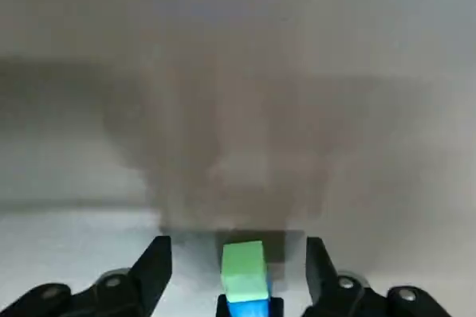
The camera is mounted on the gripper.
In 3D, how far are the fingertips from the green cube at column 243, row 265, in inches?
Approx. 1.0 inches.

